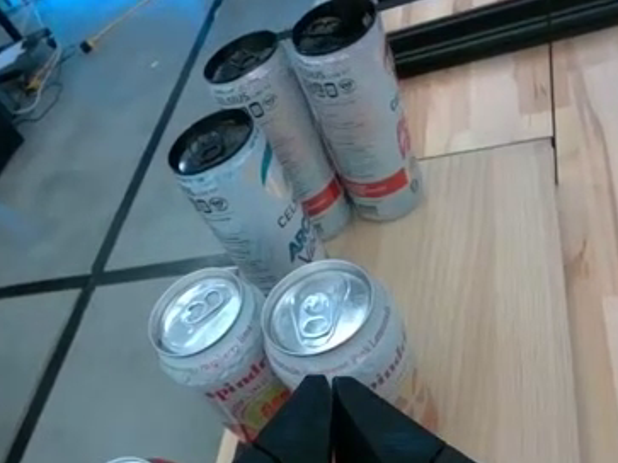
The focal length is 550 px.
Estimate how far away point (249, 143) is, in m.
0.297
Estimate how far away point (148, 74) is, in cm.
314.4
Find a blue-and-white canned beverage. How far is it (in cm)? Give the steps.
Position in the image: (228, 172)
Edges: (206, 221), (282, 176)
Span in pixels = √((282 - 206)² + (221 - 176)²) = 88 px
Physical span ≈ 5.1 cm
Depth = focal length × physical span / span in pixels = 550 × 5.1 / 88 = 31.9 cm
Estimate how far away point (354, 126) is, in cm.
36.9
